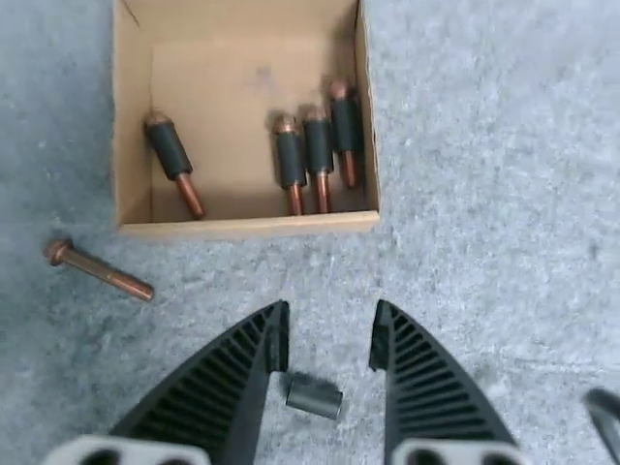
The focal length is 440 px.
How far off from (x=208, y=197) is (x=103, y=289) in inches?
3.68

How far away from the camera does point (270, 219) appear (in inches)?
9.95

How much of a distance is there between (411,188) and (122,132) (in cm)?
19.1

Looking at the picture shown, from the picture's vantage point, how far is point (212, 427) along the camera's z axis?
0.079 metres

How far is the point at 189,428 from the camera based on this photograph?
0.253ft

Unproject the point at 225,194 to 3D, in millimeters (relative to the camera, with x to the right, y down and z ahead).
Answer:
(-67, -27, 304)

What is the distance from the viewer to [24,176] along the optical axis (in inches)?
12.01

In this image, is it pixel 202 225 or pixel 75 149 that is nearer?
pixel 202 225

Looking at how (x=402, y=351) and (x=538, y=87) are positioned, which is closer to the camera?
(x=402, y=351)

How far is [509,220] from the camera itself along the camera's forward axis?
0.309m

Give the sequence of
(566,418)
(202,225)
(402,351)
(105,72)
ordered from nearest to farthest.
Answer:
1. (402,351)
2. (202,225)
3. (566,418)
4. (105,72)

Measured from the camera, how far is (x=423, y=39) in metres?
0.325

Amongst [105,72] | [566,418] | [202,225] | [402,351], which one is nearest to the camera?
[402,351]

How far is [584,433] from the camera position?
28.7 centimetres

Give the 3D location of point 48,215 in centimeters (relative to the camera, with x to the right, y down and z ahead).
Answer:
(-18.8, -1.2, 30.2)

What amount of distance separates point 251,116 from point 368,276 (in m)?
0.141

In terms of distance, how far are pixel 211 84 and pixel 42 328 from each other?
0.664 ft

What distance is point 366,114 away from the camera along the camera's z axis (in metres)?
0.280

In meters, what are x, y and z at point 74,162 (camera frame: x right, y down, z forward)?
(-0.173, -0.049, 0.307)

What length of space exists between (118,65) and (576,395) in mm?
361

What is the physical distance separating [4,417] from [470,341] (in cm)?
31.1

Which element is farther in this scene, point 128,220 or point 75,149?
point 75,149

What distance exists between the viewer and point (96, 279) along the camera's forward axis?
29.7 cm
